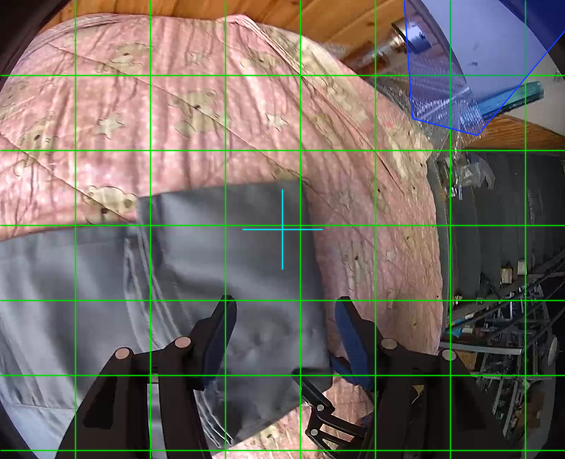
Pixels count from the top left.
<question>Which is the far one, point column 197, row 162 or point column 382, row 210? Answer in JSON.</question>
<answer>{"answer": "point column 382, row 210"}</answer>
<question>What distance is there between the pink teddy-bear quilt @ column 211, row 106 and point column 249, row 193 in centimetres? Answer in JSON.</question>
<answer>{"answer_cm": 8.2}</answer>
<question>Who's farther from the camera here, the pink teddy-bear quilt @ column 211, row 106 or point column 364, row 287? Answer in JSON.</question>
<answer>{"answer": "point column 364, row 287"}</answer>
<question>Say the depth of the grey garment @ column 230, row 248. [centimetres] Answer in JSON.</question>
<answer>{"answer_cm": 14.8}</answer>
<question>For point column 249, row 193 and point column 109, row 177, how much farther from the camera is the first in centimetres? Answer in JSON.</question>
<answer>{"answer_cm": 5.4}</answer>
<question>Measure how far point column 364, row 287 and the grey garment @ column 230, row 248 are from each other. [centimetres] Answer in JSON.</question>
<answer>{"answer_cm": 15.5}</answer>
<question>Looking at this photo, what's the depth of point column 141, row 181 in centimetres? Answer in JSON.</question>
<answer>{"answer_cm": 11.7}</answer>
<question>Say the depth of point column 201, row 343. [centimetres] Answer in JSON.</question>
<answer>{"answer_cm": 7.3}</answer>
